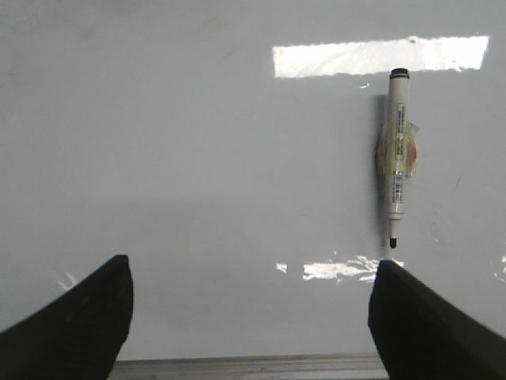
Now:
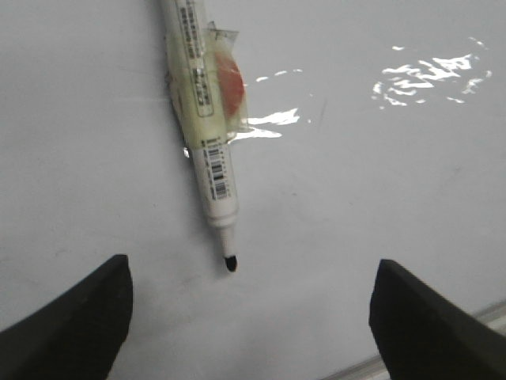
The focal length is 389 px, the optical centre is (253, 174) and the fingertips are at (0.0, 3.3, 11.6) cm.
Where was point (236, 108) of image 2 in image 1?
[412, 164]
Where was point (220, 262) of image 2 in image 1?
[384, 245]
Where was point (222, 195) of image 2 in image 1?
[398, 201]
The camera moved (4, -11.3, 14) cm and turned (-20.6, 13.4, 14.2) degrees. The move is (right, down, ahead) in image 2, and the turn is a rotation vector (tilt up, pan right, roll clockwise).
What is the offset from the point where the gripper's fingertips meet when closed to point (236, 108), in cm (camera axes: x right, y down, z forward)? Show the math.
In image 1: (412, 164)
Lens distortion: small
Corrected for the turn = (412, 164) rotated by (20.6, -13.4, -14.2) degrees = (298, -7)
Parallax in y = -7 - 108 = -115 px
Pixels from centre = -7 - 174 = -181 px
Depth = (focal length * move down - pixels from centre * move ahead) / parallax = (389 * (-11.3) - (-181) * 14) / (-115) = (-4395.7 - (-2534)) / (-115) = -1861.7 / (-115) = 16.2 cm
Right of the camera = (x - centre x) * depth / focal length = (236 - 253) * 16.2 / 389 = -0.7 cm
Down from the camera = (y - centre y) * depth / focal length = (108 - 174) * 16.2 / 389 = -2.7 cm
Offset = (right, down, depth) - fingertips = (-0.7, -2.7, 16.2) - (0.0, 3.3, 11.6) = (-0.7, -6.0, 4.6) cm
Would closing now pinch that exact spot? no
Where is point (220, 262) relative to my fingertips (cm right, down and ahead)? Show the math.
In image 1: (384, 245)
Lens distortion: small
Corrected for the turn = (384, 245) rotated by (20.6, -13.4, -14.2) degrees = (285, 82)
Parallax in y = 82 - 262 = -180 px
Pixels from centre = 82 - 174 = -92 px
Depth = (focal length * move down - pixels from centre * move ahead) / parallax = (389 * (-11.3) - (-92) * 14) / (-180) = (-4395.7 - (-1288)) / (-180) = -3107.7 / (-180) = 17.3 cm
Right of the camera = (x - centre x) * depth / focal length = (220 - 253) * 17.3 / 389 = -1.5 cm
Down from the camera = (y - centre y) * depth / focal length = (262 - 174) * 17.3 / 389 = 3.9 cm
Offset = (right, down, depth) - fingertips = (-1.5, 3.9, 17.3) - (0.0, 3.3, 11.6) = (-1.5, 0.6, 5.7) cm
Would closing now pinch that exact spot? no
